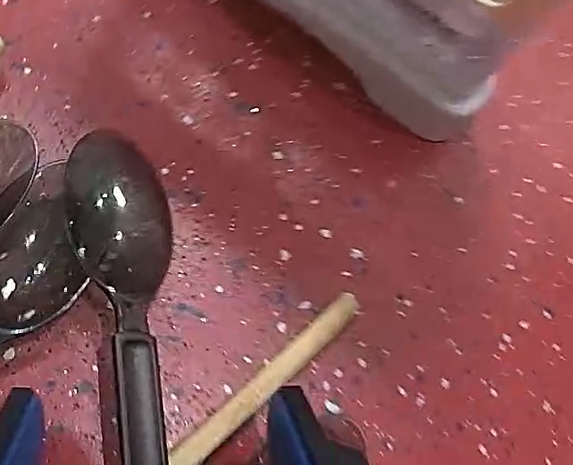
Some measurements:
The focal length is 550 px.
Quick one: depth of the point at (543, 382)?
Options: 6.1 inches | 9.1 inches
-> 6.1 inches
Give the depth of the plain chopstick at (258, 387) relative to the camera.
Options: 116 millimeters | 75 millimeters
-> 116 millimeters
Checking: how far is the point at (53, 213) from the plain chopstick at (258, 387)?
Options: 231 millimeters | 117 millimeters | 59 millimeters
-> 59 millimeters
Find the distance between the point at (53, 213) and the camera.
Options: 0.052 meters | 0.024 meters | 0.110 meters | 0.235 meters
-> 0.110 meters
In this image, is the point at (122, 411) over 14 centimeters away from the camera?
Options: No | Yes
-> No
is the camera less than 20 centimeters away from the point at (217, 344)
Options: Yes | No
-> Yes
